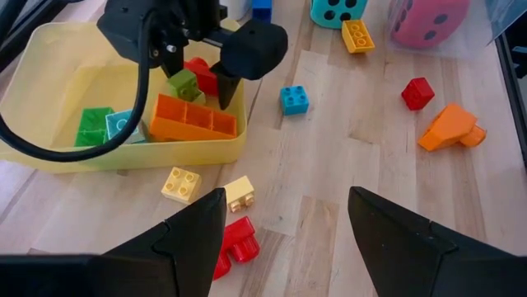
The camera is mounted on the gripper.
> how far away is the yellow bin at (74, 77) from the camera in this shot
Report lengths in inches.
~14.9 inches
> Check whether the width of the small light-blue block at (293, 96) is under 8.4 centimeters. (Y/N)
Y
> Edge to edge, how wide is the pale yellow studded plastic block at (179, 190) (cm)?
~3.6 centimeters
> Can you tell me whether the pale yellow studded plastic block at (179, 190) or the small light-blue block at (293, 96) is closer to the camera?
The pale yellow studded plastic block
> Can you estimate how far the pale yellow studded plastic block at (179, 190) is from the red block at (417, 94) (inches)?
~12.9 inches
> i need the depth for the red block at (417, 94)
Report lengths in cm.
~35.7 centimeters
